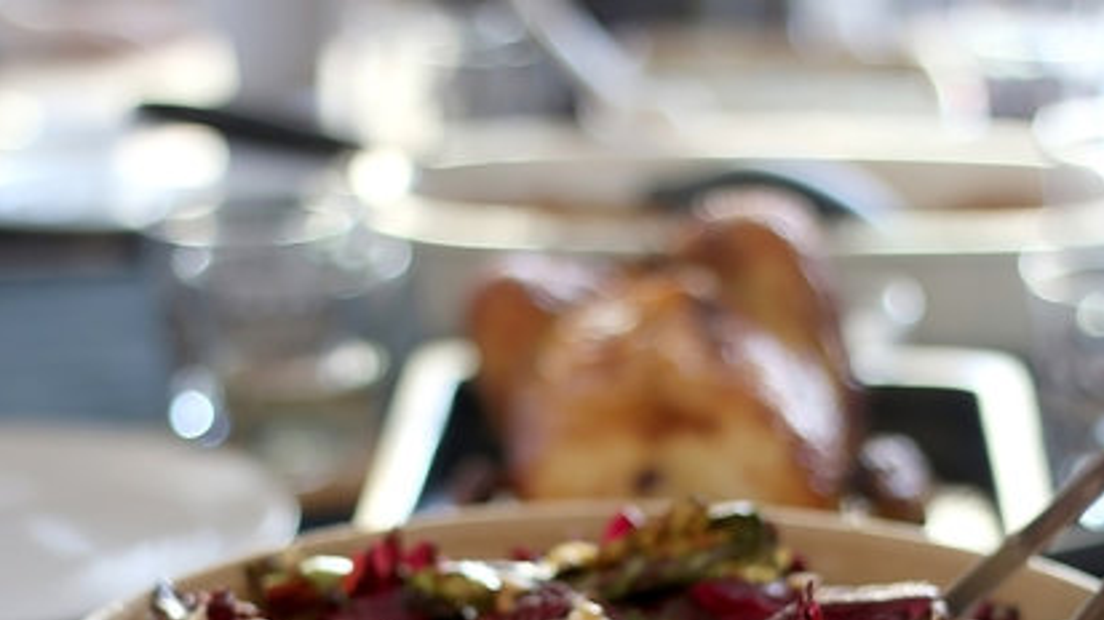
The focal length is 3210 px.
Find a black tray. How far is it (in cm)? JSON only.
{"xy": [912, 404], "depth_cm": 121.9}
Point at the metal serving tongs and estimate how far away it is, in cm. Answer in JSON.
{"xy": [1097, 487], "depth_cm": 80.5}
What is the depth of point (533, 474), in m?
1.062
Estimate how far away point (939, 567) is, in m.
0.837
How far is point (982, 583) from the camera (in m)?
0.818
